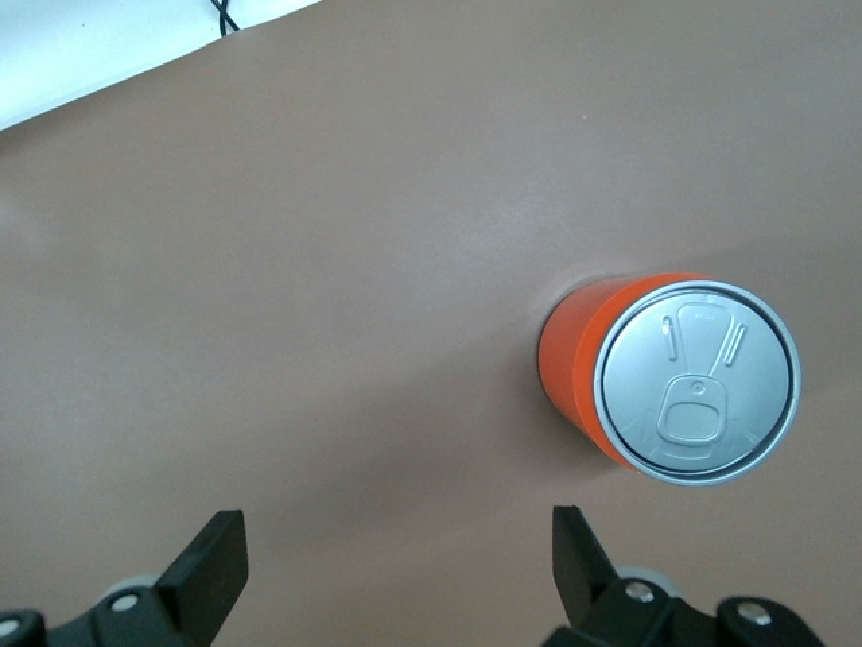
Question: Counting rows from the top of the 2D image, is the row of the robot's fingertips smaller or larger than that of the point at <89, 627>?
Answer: The row number is smaller for the robot's fingertips.

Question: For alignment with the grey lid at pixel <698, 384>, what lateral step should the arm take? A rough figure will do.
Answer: Roughly 22 centimeters to the right.

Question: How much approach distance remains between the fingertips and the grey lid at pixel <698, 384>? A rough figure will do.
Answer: Around 24 centimeters forward.

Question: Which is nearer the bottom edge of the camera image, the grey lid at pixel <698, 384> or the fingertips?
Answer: The fingertips are nearer the bottom of the camera image than the grey lid at pixel <698, 384>.

